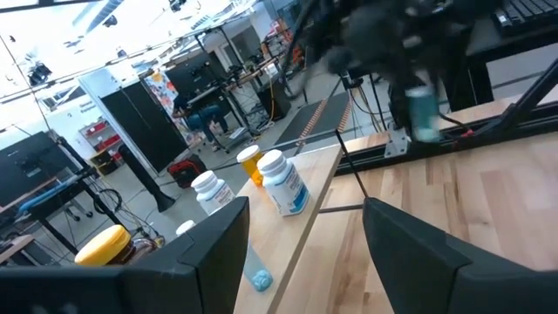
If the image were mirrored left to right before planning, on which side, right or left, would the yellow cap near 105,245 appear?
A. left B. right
B. right
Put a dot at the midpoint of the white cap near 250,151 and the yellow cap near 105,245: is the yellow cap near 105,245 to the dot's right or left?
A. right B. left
B. left
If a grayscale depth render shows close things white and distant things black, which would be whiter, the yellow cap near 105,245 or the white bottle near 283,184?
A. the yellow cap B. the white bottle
A. the yellow cap
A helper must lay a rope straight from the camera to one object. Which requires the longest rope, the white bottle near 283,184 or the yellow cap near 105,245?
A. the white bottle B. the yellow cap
A. the white bottle
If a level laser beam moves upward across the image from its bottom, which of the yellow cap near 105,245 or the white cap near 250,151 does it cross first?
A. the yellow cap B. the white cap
A. the yellow cap
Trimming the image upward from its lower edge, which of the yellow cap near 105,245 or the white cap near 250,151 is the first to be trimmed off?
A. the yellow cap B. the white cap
A. the yellow cap
